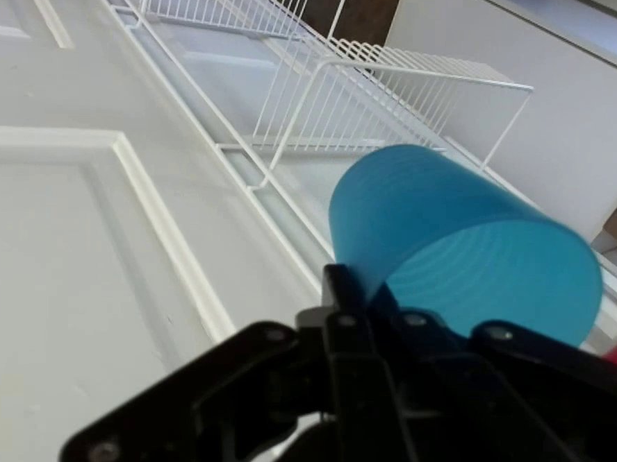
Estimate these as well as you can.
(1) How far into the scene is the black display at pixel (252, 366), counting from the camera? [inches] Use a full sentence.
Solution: I don't see any black display in this image.
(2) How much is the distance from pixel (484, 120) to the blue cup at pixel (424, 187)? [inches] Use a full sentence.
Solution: The segment joining pixel (484, 120) and the blue cup at pixel (424, 187) has a length of 46.6 inches.
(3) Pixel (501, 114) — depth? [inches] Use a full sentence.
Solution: The camera sees pixel (501, 114) at a depth of 48.1 inches.
